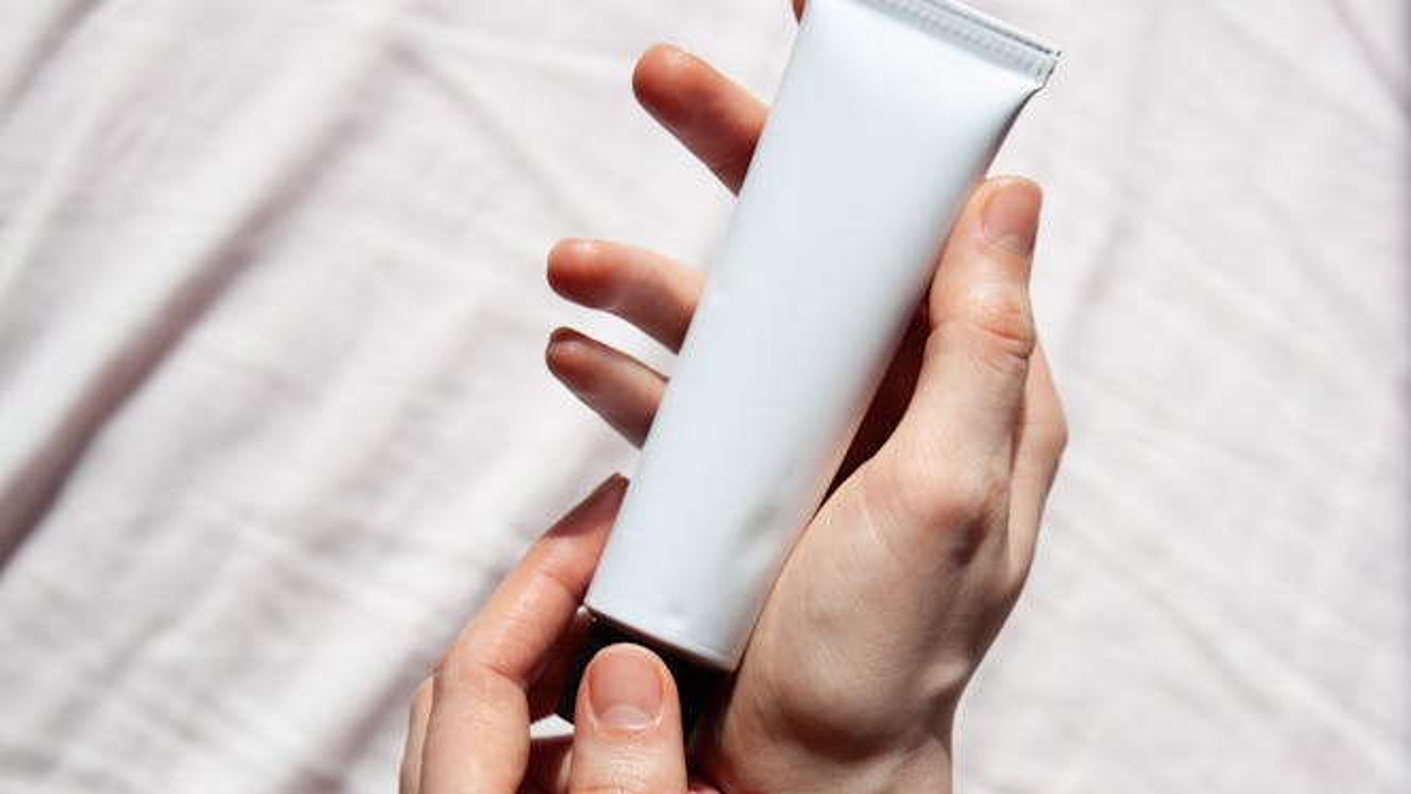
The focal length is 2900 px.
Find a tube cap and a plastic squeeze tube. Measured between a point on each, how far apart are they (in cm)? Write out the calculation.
Tube cap: pixel (675, 663), depth ≈ 53.5 cm
Plastic squeeze tube: pixel (803, 306), depth ≈ 51.7 cm
Difference across the image ≈ 6.8 cm
Depth difference = 53.5 - 51.7 = 1.8 cm
Straight-line distance = √(difference across the image² + depth difference²) = √(6.8² + 1.8²) = 7.0 cm
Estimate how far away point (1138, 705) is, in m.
0.656
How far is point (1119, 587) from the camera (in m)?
0.662
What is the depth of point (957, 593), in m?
0.549
